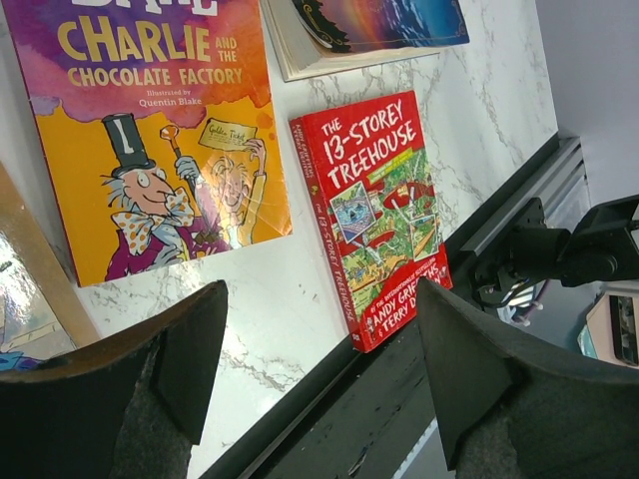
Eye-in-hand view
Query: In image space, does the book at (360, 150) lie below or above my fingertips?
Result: Above.
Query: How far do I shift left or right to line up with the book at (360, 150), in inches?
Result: 1.2 inches to the right.
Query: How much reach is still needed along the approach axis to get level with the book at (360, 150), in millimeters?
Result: ~176 millimeters.
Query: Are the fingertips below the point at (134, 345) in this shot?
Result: No.
